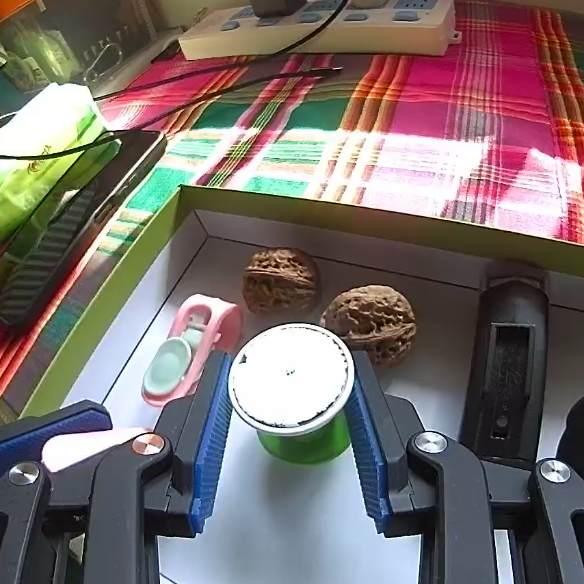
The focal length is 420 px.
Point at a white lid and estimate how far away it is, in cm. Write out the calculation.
Pixel: (290, 381)
Edges: (228, 379), (353, 379)
Size in pixels = 353 - 228 = 125 px
Actual size ≈ 3.3 cm
Depth = focal length × actual size / size in pixels = 420 × 3.3 / 125 = 11.1 cm
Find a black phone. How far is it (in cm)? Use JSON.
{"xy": [66, 243], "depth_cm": 22.6}
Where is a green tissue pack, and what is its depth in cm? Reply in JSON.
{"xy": [37, 167], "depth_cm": 26.6}
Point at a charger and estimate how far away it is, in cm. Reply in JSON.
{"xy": [321, 28], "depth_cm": 29.1}
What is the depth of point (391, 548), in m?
0.103
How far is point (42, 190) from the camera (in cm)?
26.9
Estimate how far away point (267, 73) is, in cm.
31.2
